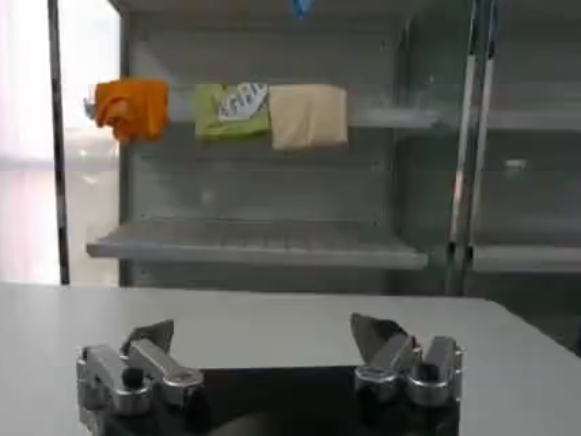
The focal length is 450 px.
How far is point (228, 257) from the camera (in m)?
1.185
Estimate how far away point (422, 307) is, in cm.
61.1
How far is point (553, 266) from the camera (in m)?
1.186
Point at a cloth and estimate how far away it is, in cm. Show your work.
Pixel: (308, 106)
Edges: (272, 118), (347, 115)
Apparent size = sqrt((347 - 272)^2 + (118 - 115)^2) = 75 px
Physical size ≈ 18.7 cm
Depth = focal length * physical size / apparent size = 450 * 18.7 / 75 = 112.2 cm
